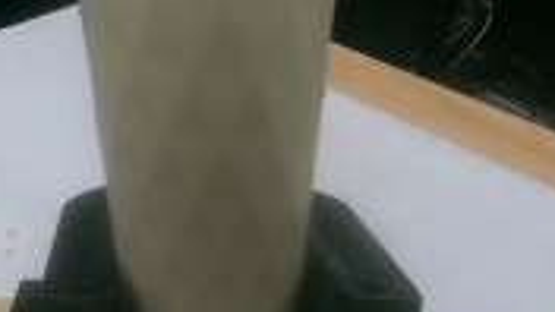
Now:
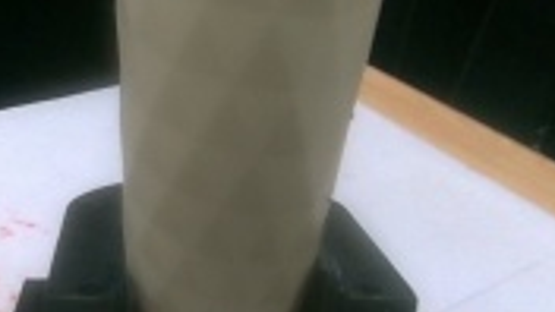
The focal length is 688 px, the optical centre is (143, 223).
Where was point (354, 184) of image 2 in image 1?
hidden
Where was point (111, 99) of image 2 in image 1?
out of view
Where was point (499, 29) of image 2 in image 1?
out of view
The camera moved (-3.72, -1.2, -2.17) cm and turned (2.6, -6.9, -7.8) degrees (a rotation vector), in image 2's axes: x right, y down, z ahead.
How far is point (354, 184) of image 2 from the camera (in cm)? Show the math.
Same point in image 1: hidden, so can't triangulate
Depth ≈ 41.4 cm
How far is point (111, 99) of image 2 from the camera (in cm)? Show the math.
Same point in image 1: out of view, so can't triangulate
Depth ≈ 48.6 cm
